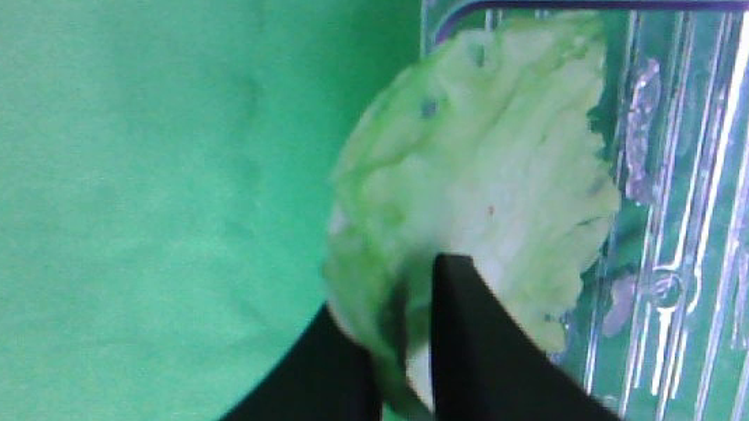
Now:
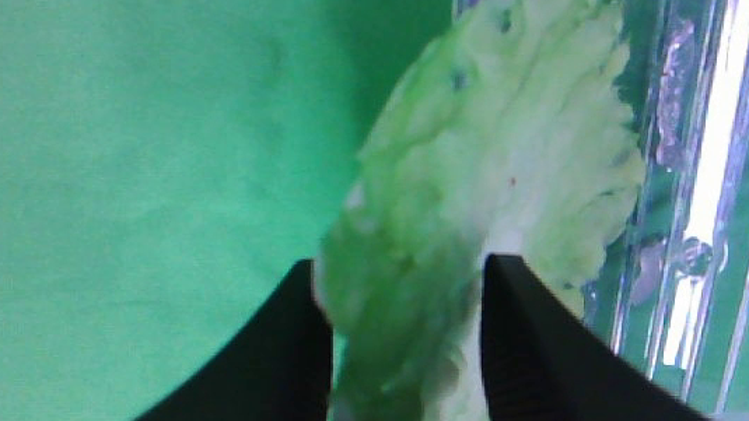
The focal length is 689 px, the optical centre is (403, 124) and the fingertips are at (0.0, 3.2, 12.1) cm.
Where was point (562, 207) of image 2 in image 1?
[542, 238]
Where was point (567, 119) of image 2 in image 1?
[546, 150]
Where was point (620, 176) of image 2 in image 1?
[596, 206]
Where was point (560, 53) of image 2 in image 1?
[542, 89]
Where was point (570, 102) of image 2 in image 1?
[549, 135]
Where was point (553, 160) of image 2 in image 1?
[534, 190]
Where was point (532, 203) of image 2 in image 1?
[513, 233]
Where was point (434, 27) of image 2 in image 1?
[407, 66]
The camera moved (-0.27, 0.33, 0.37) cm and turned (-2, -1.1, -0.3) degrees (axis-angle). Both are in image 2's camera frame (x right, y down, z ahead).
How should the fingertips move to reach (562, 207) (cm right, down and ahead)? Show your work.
In image 1: (542, 238)
Lens distortion: small, but the shift is too small to rely on once the turn is undone
Estimated depth ≈ 14.8 cm
Right of the camera = (x − centre x) × depth / focal length = (562 − 403) × 14.8 / 689 = 3.4 cm
Down from the camera = (y − centre y) × depth / focal length = (207 − 124) × 14.8 / 689 = 1.8 cm
Offset = (right, down, depth) − fingertips = (3.4, 1.8, 14.8) − (0.0, 3.2, 12.1) = (3.4, -1.4, 2.7) cm
Would the fingertips close on that exact spot? no
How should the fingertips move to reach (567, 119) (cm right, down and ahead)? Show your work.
In image 1: (546, 150)
Lens distortion: small
With the camera's turn undone = (546, 150) rotated by (2, 1.1, 0.3) degrees = (560, 127)
Shift in y = 127 − 119 = 8 px, too small to triangulate
Estimated depth ≈ 13.7 cm
Right of the camera = (x − centre x) × depth / focal length = (567 − 403) × 13.7 / 689 = 3.3 cm
Down from the camera = (y − centre y) × depth / focal length = (119 − 124) × 13.7 / 689 = -0.1 cm
Offset = (right, down, depth) − fingertips = (3.3, -0.1, 13.7) − (0.0, 3.2, 12.1) = (3.3, -3.3, 1.6) cm
Would the fingertips close on that exact spot? no
